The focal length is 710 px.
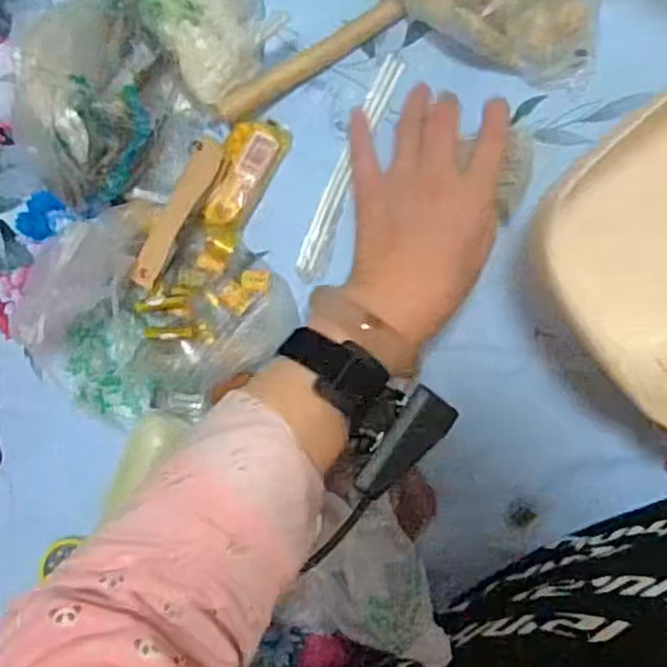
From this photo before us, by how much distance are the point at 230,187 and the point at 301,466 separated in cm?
23.8

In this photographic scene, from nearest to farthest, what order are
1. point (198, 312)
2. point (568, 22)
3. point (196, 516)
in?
point (196, 516) → point (568, 22) → point (198, 312)

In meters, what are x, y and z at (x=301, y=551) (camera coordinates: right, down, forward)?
(-0.017, 0.115, 0.371)

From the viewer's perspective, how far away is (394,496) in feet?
1.61

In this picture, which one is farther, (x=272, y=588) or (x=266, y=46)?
(x=266, y=46)

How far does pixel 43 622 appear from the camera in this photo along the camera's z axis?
29.4 centimetres

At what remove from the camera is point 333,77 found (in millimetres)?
529

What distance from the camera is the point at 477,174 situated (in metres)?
0.42

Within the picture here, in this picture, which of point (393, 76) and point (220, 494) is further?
point (393, 76)

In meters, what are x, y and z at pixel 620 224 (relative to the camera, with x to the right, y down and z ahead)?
(0.187, -0.071, 0.462)

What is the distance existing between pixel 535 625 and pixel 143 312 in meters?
0.34

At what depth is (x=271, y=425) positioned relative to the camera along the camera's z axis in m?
0.36

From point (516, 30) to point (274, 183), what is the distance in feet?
0.67

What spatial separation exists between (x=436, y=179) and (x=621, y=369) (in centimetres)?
16.7

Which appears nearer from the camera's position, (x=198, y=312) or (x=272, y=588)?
(x=272, y=588)

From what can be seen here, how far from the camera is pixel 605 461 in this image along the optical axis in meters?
0.51

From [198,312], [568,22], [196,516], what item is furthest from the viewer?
[198,312]

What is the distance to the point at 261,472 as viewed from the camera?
0.35 metres

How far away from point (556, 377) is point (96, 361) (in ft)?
1.10

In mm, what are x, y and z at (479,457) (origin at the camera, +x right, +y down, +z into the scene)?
(104, 89, 508)

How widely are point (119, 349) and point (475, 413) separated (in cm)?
26.6

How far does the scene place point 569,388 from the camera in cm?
50.7

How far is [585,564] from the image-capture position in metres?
0.45
